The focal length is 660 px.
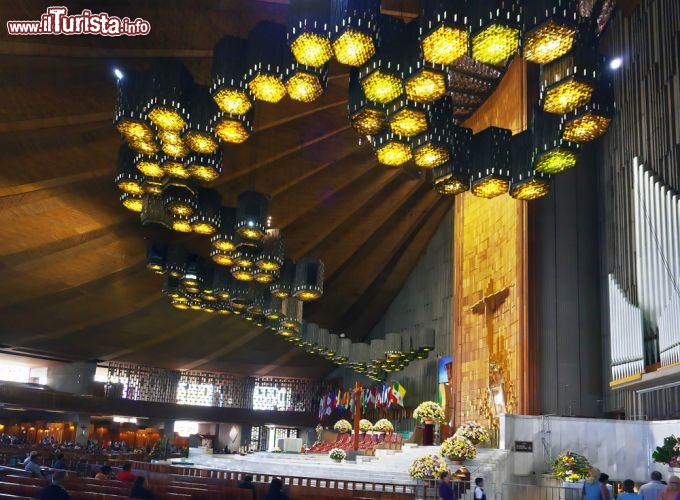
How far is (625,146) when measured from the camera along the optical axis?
1347 cm

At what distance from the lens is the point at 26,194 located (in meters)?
17.5

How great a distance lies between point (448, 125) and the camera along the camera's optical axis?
10.2m

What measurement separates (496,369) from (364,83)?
392 inches

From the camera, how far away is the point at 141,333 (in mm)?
29844

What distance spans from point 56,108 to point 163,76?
4.38m

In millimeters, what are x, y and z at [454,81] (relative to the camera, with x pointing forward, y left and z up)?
(18250, -3151, 4637)

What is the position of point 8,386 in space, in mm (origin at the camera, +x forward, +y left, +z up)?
(28859, 14426, -5940)

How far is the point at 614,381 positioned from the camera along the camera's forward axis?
11.1 metres

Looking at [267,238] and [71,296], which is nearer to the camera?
[267,238]

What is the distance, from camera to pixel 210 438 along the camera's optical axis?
41.3 metres

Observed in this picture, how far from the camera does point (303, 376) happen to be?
41.1 metres

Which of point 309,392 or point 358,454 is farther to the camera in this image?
point 309,392

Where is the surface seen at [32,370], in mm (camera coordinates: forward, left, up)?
(36031, 16707, -6547)

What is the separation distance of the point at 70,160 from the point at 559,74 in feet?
40.4

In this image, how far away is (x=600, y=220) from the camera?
1559 cm

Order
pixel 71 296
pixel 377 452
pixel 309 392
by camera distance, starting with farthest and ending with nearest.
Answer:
pixel 309 392, pixel 71 296, pixel 377 452

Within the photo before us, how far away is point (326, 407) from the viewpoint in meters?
39.7

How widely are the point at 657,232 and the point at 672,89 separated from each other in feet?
8.86

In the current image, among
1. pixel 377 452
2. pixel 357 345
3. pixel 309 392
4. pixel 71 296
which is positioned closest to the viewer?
pixel 377 452

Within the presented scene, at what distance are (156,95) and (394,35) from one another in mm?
4028

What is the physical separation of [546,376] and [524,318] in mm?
1381

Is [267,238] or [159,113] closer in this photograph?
[159,113]
